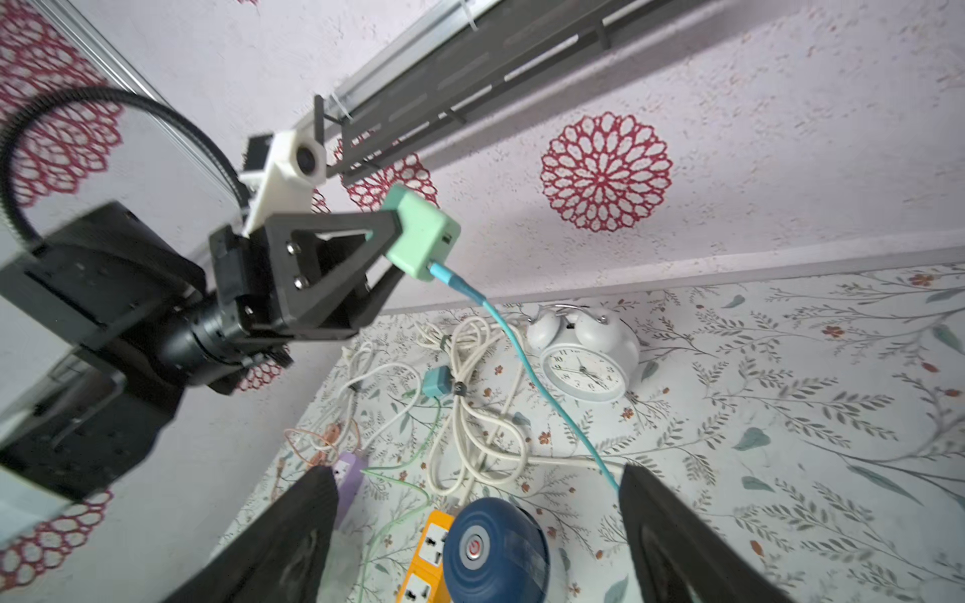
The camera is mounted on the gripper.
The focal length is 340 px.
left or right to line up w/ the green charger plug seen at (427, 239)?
Left

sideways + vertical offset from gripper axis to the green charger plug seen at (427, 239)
1 in left and 1 in up

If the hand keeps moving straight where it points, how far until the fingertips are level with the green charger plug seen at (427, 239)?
Approximately 5 in

